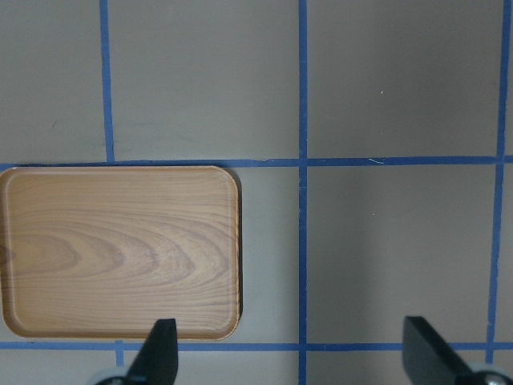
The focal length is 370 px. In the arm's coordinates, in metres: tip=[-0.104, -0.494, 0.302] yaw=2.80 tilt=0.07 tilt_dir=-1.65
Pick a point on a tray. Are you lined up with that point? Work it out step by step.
Tray: pixel (111, 250)
Going straight down, the gripper lands at: (275, 228)
Gap right in the image ≈ -0.214 m
Gap up in the image ≈ -0.025 m
Image right, in the arm's axes = (cos(yaw), sin(yaw)) = (cos(2.80), sin(2.80)) = (-0.942, 0.335)
Image up, in the arm's axes = (-sin(yaw), cos(yaw)) = (-0.335, -0.942)
Move = gap right · image right + gap up · image up = -0.214 · (-0.942, 0.335) + (-0.025) · (-0.335, -0.942) = (0.210, -0.048) m
Goal = tip + move = (-0.104, -0.494) + (0.210, -0.048) = (0.106, -0.542) m
Length of the move = √(0.210² + (-0.048)²) = 0.215 m
Lined up (within 0.02 m)? 0.215 ≥ 0.02, so no
